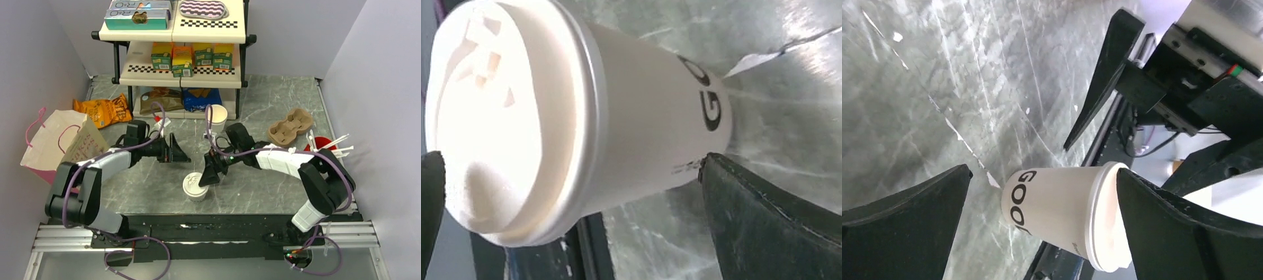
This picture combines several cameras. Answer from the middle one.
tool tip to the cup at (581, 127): 3 cm
